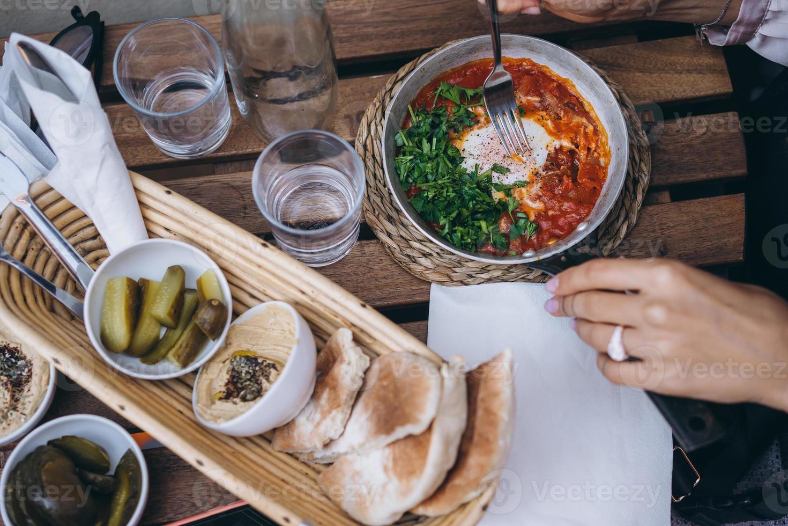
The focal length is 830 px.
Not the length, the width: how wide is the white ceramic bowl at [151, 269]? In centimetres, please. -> about 11.0 cm
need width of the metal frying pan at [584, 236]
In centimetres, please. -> about 17.5 cm
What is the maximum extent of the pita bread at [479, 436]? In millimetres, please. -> about 121 mm
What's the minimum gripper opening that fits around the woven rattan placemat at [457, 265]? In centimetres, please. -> about 24.4 cm
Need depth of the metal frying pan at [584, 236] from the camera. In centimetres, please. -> about 64.6 cm
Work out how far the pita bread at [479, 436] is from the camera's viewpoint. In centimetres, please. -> about 58.1 cm
